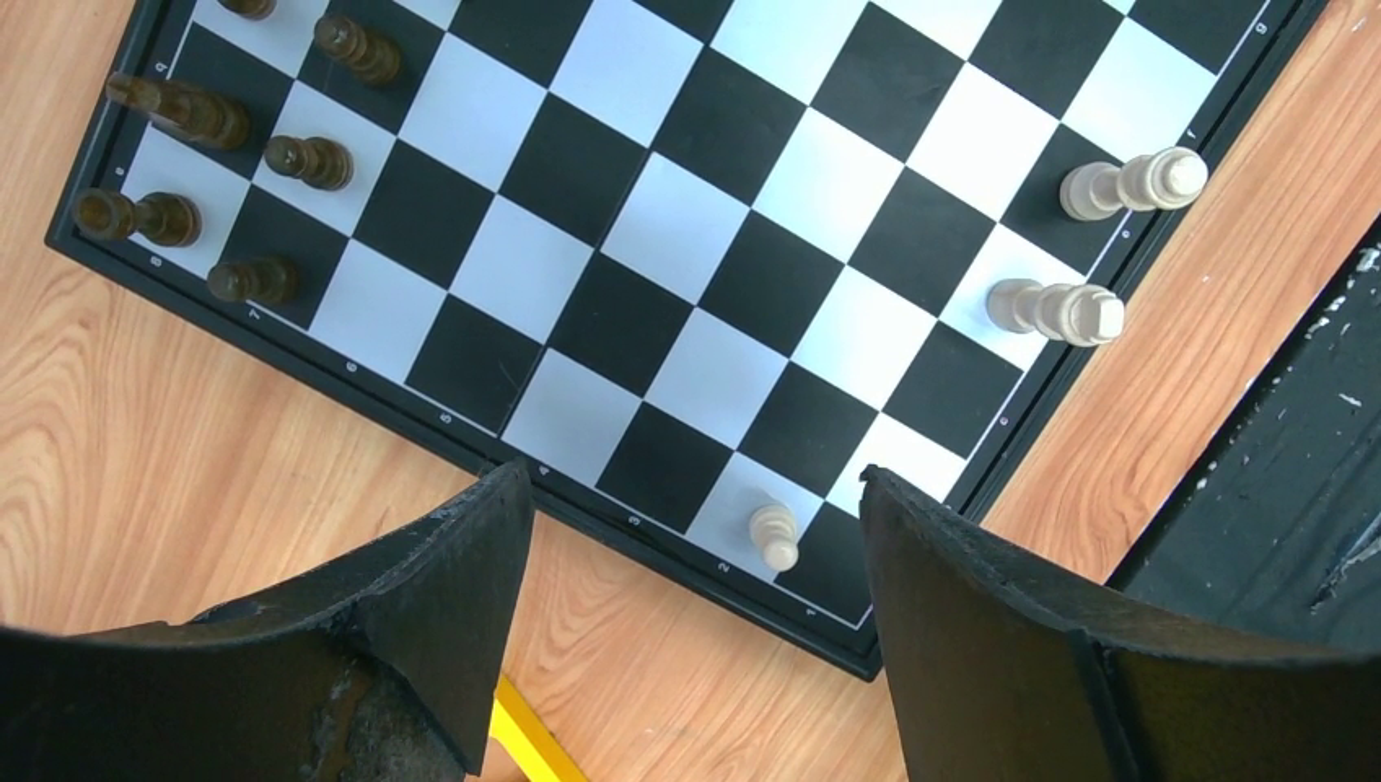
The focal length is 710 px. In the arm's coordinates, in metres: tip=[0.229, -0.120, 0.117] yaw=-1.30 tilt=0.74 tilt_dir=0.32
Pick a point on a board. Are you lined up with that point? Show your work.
Board: pixel (678, 224)
Spot straight below the gripper: (708, 411)
Offset right in the image ≈ -0.010 m
Offset up in the image ≈ 0.061 m
Image right, in the arm's axes = (cos(yaw), sin(yaw)) = (cos(-1.30), sin(-1.30)) = (0.267, -0.964)
Image up, in the arm's axes = (-sin(yaw), cos(yaw)) = (0.964, 0.267)
Move = offset right · image right + offset up · image up = -0.010 · (0.267, -0.964) + 0.061 · (0.964, 0.267) = (0.056, 0.026) m
New position = tip + move = (0.229, -0.120) + (0.056, 0.026) = (0.285, -0.094) m
Length of the move = √(0.056² + 0.026²) = 0.062 m
Lined up (within 0.02 m)? 0.062 ≥ 0.02, so no
